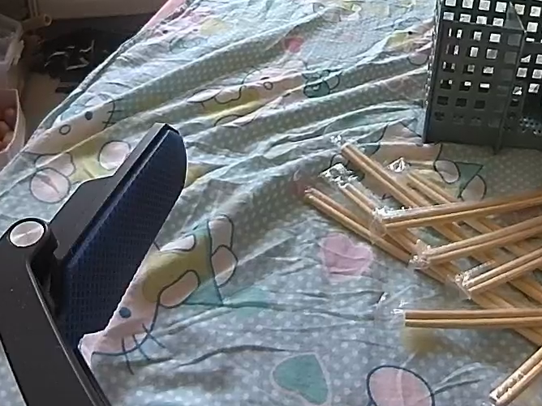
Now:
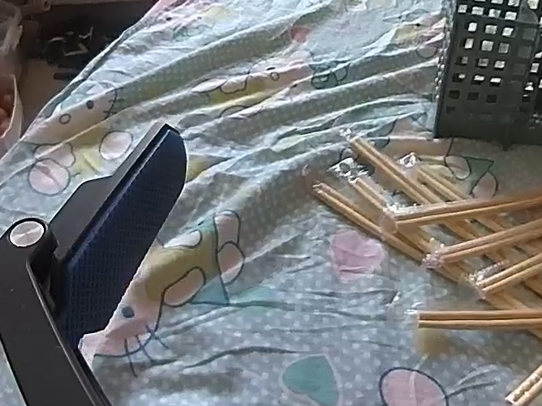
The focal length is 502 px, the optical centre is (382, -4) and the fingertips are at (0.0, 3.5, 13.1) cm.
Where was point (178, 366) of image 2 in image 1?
[174, 364]
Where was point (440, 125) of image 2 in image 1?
[430, 130]
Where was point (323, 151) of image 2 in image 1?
[314, 157]
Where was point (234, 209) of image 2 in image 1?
[228, 214]
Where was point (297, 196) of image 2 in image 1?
[289, 201]
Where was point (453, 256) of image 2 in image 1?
[440, 257]
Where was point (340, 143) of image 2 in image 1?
[331, 149]
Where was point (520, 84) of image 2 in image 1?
[508, 89]
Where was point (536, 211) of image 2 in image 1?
[524, 213]
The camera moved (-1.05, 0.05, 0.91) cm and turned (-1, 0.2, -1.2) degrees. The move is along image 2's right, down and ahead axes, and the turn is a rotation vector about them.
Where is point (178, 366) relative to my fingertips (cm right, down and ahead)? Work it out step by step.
Match in image 1: (174, 364)
Lens distortion: too large to triangulate
Depth: about 16.9 cm
Right of the camera: about -9.4 cm
Down from the camera: about 17.0 cm
Offset = (right, down, depth) - fingertips = (-9.4, 17.0, 16.9) - (0.0, 3.5, 13.1) = (-9.4, 13.5, 3.8) cm
Would the fingertips close on that exact spot? no
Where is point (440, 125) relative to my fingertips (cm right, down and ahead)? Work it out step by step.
Match in image 1: (430, 130)
Lens distortion: small
Corrected for the turn = (430, 130) rotated by (1, -0.2, 1.2) degrees = (425, 122)
Parallax in x = 425 - 440 = -15 px
Pixels from centre = 425 - 382 = 43 px
Depth = (focal length * move right - pixels from centre * move ahead) / parallax = (502 * (-1.05) - 43 * 0.91) / (-15) = (-527.1 - 39.13) / (-15) = -566.23 / (-15) = 37.7 cm
Right of the camera: about 4.5 cm
Down from the camera: about 10.0 cm
Offset = (right, down, depth) - fingertips = (4.5, 10.0, 37.7) - (0.0, 3.5, 13.1) = (4.5, 6.5, 24.6) cm
Would the fingertips close on that exact spot? no
